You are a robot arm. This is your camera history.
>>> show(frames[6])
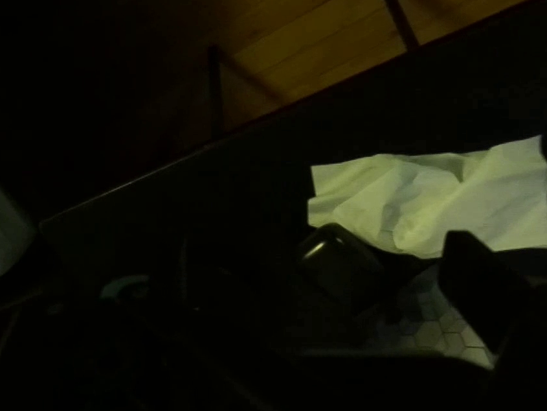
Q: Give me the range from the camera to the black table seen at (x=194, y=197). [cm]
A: 42.7
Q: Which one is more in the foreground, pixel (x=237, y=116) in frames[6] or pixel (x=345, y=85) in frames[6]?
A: pixel (x=345, y=85) in frames[6]
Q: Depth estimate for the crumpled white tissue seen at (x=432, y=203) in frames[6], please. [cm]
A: 40.7
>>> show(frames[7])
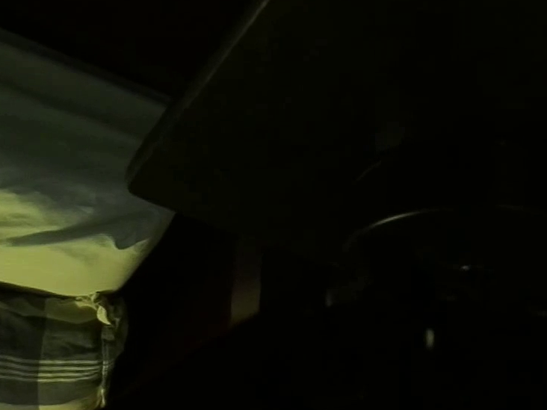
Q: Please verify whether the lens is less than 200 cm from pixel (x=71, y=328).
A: Yes
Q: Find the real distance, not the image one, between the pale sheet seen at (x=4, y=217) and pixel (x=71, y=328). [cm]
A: 27.0
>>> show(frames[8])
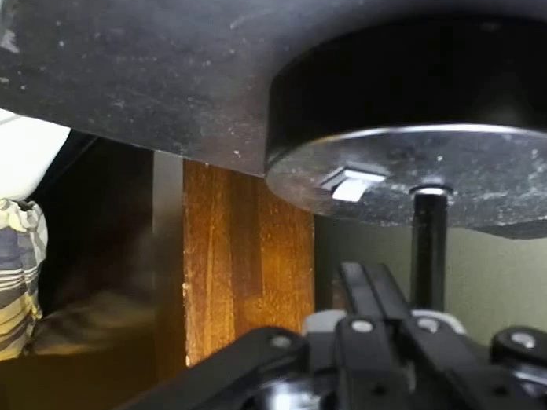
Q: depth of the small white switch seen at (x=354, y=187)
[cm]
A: 20.4
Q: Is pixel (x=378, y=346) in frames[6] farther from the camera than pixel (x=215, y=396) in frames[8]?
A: Yes
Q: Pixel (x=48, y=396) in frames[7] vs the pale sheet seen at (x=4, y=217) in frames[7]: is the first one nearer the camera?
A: No
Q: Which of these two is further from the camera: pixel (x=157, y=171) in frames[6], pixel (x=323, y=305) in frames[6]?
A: pixel (x=323, y=305) in frames[6]
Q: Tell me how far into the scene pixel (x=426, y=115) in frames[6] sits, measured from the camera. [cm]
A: 38.6
